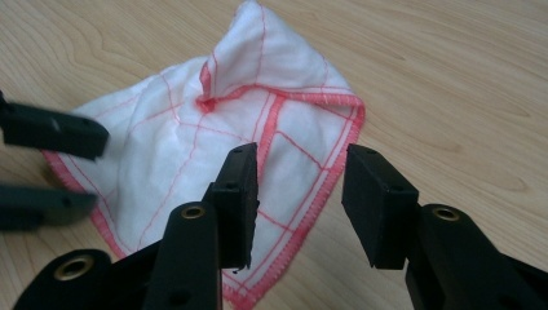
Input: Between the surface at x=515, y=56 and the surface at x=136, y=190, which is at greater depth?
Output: The surface at x=515, y=56
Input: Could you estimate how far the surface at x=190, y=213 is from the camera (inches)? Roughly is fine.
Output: 3 inches
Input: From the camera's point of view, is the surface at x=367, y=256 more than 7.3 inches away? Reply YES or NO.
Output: NO
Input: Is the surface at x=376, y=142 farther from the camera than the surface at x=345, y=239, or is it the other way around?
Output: The surface at x=376, y=142
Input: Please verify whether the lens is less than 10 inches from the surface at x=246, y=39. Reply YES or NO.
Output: YES
